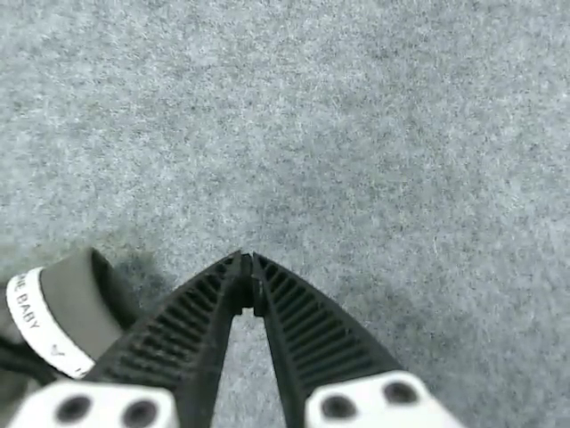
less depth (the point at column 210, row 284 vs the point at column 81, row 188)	point at column 210, row 284
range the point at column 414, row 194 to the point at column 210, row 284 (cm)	10.8
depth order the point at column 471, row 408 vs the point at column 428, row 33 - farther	point at column 428, row 33
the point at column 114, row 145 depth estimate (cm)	17.6
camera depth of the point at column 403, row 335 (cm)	17.2
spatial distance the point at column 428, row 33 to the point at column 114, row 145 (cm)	15.5
